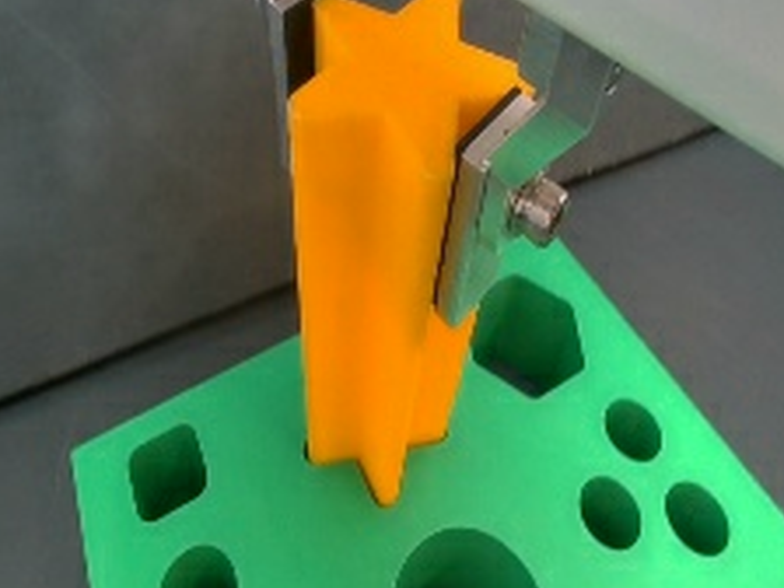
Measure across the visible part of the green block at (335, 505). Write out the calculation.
True span: about 25.2 cm
Endpoints: (82, 505), (771, 505)
Span in pixels = 771 - 82 = 689 px
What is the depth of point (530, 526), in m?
0.20
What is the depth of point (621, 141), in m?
0.38
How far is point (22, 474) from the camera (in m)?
0.26
